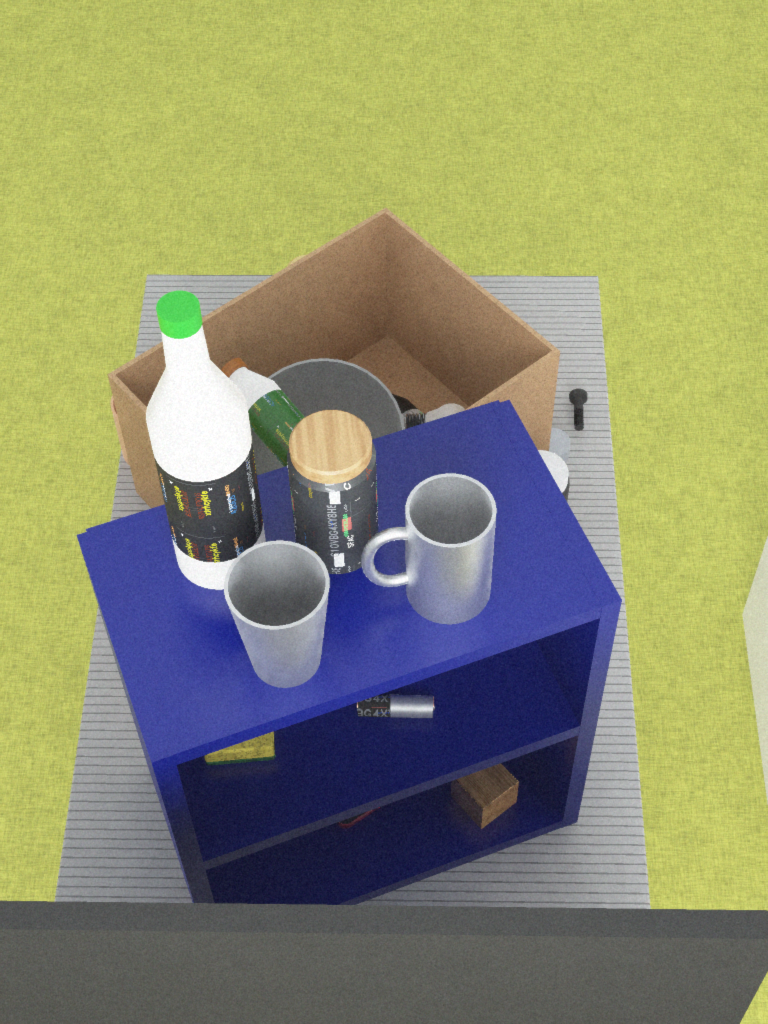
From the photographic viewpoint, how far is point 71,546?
291.8cm

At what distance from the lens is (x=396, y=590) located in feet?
4.25

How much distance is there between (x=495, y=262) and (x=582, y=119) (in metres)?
0.50

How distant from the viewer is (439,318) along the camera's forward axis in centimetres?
190.1

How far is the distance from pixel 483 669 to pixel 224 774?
26.4 cm

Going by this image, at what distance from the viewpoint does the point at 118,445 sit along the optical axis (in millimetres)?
3055

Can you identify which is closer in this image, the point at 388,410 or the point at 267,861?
the point at 267,861

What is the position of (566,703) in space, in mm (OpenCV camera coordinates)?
(171, 180, 1468)

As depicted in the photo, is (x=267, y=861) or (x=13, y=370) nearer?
(x=267, y=861)

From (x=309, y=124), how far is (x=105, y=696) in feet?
7.07

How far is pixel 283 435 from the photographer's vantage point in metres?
1.69

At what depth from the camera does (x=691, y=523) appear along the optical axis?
2.93 m

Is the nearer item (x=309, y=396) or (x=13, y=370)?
(x=309, y=396)

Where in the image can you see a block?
(485,793)

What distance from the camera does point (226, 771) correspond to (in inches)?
56.43

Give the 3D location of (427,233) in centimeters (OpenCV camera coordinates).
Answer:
(9.4, -60.1, 338.0)

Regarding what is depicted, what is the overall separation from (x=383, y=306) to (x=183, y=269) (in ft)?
4.69

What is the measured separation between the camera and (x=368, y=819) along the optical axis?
1.63 m

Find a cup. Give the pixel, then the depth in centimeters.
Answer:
[279, 599], 124.4 centimeters
